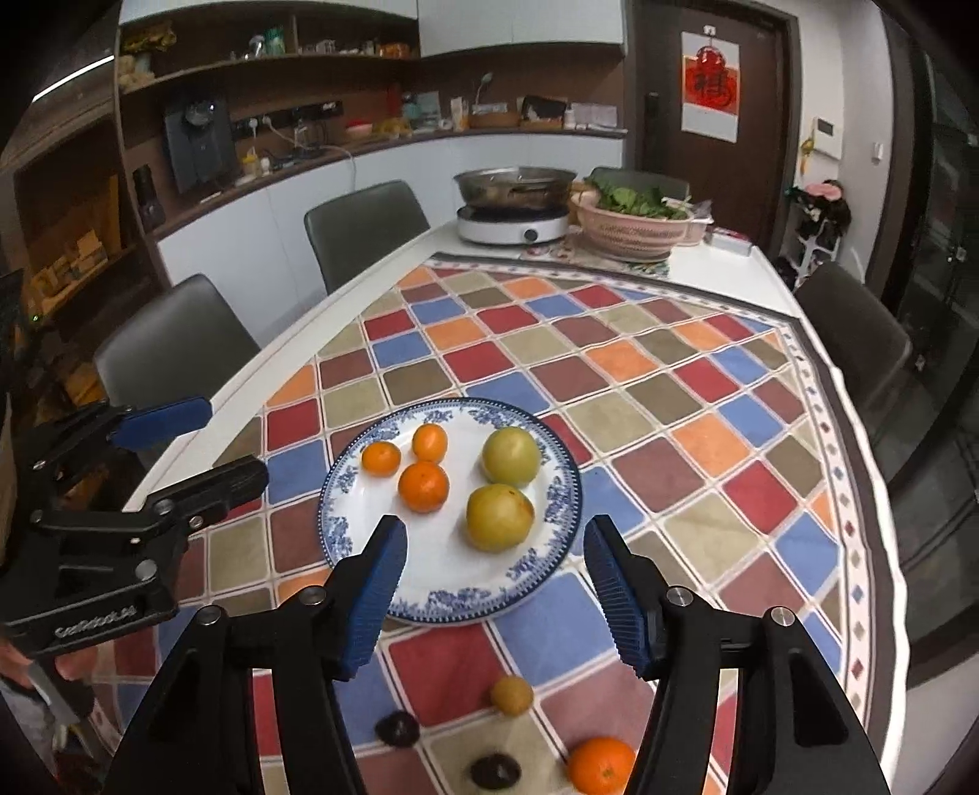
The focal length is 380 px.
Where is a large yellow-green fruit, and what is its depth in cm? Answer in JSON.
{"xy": [497, 512], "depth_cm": 24.6}
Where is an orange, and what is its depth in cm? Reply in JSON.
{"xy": [423, 484], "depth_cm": 28.0}
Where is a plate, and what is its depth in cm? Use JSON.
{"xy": [450, 583], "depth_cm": 24.7}
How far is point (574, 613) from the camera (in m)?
0.232
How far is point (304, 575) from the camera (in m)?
0.258
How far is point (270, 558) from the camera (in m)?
0.266
